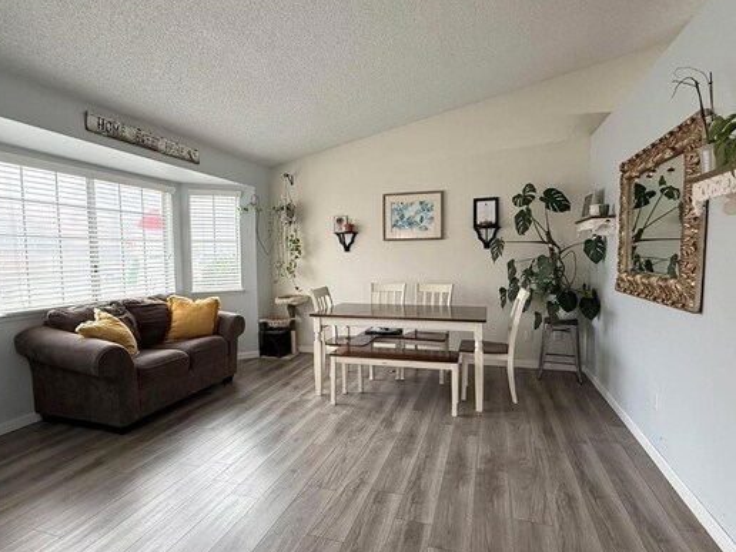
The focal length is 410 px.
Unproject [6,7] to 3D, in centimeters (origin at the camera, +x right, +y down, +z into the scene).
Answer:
(-180, -133, 200)

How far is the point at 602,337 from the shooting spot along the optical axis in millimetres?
3803

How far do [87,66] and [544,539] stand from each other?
12.1ft

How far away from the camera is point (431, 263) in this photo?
4.94 m

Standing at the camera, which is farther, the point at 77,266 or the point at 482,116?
the point at 482,116

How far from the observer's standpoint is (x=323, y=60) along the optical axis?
3.12 meters

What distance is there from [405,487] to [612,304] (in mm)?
2416

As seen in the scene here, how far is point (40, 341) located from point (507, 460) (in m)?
3.39

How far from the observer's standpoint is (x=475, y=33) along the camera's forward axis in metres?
3.17

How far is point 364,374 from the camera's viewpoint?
4499mm

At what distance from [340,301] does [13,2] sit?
3955 mm

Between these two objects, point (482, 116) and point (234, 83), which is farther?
point (482, 116)

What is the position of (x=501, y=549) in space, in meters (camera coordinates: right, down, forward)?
(0.57, 1.19, 1.79)

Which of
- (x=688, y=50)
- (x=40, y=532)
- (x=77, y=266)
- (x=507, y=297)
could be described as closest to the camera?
(x=40, y=532)

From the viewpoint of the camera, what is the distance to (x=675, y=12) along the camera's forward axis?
3.34 metres

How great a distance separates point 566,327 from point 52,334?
4482mm

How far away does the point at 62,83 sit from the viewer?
2739 mm

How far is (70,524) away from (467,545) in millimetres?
1886

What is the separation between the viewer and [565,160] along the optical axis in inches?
178

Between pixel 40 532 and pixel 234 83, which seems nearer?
pixel 40 532

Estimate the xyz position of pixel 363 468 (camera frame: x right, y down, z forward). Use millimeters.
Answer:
(-35, 1168, 2474)

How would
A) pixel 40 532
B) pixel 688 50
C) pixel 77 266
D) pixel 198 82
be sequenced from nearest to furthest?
pixel 40 532 < pixel 688 50 < pixel 198 82 < pixel 77 266

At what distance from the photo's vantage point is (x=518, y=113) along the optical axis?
4.58 metres
